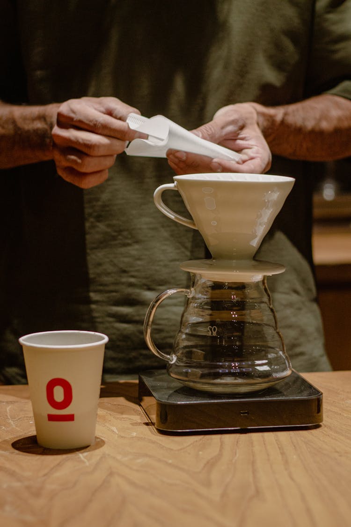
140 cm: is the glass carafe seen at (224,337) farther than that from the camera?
no
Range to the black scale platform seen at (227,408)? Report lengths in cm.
approximately 94 cm
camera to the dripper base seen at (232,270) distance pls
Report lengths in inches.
approximately 36 in
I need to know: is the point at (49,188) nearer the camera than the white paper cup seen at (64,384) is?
no
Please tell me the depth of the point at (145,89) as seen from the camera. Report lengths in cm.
approximately 124 cm
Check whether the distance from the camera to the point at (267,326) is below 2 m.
yes
